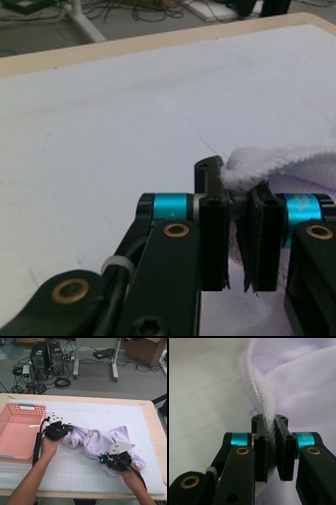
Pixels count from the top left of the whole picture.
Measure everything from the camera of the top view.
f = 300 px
Pixel [171, 108] and pixel [127, 185]: which is further from the camera?
Looking at pixel [171, 108] and pixel [127, 185], the one further back is pixel [171, 108].
In this picture, how far from the camera is pixel [30, 23]? (Unit: cm)
The camera is separated from pixel [30, 23] by 177.9 cm.
distance camera pixel [142, 61]
(Unit: cm)
The distance between the lens and pixel [142, 61] is 32.9 cm.
Which is nearest the camera out of pixel [216, 247] and pixel [272, 102]?
For pixel [216, 247] versus pixel [272, 102], closer to the camera is pixel [216, 247].
So how far away from us is pixel [90, 108] in this picture? (Unit: cm)
Pixel [90, 108] appears at a camera distance of 26.7 cm.
